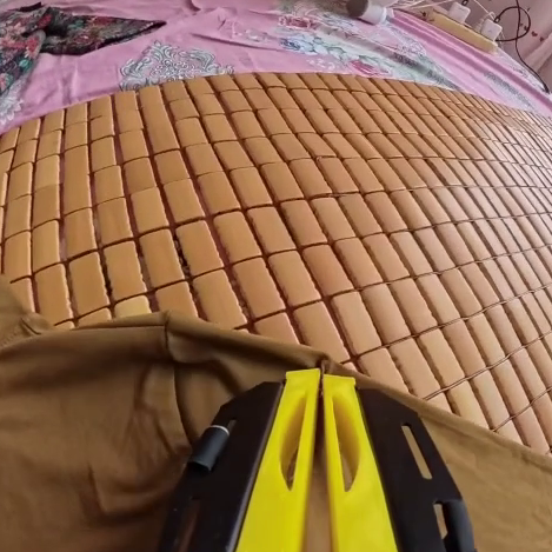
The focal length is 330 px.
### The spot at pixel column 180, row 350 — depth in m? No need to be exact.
0.16 m.

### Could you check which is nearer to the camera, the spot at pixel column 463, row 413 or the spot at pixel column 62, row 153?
The spot at pixel column 463, row 413.

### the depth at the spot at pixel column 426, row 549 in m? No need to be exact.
0.05 m.

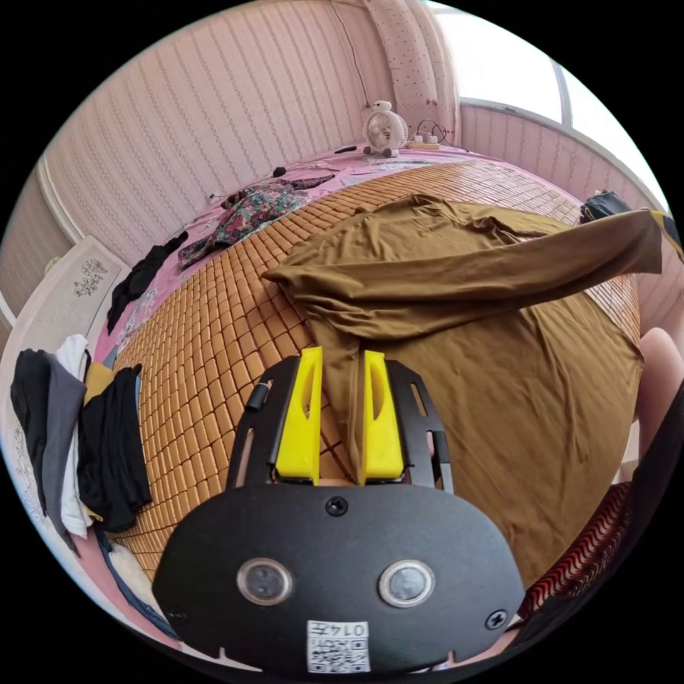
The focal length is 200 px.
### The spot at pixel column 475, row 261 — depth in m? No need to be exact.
0.23 m.

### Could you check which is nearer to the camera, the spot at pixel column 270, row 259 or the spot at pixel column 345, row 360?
The spot at pixel column 345, row 360.

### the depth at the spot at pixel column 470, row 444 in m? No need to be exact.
0.14 m.

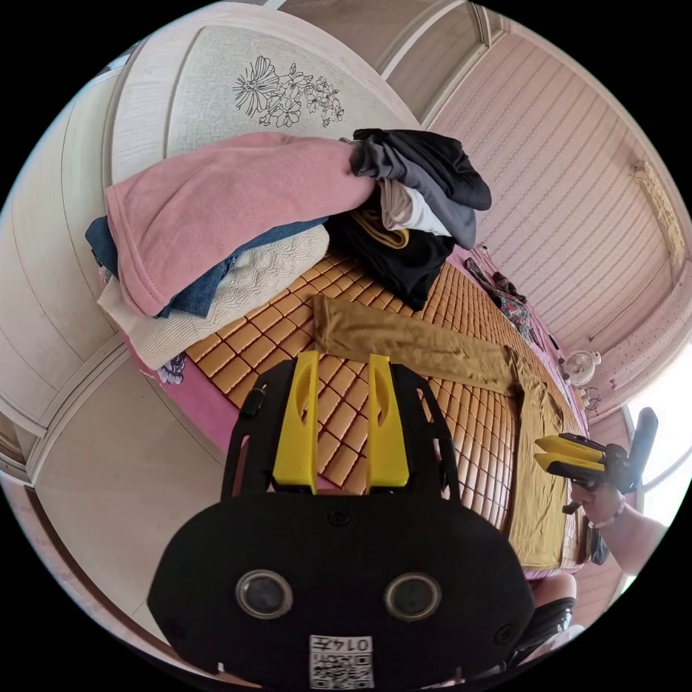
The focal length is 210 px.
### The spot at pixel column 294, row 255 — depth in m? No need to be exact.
0.24 m.

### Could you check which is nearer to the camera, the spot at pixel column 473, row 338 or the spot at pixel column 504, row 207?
The spot at pixel column 473, row 338.

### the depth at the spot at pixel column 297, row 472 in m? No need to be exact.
0.06 m.

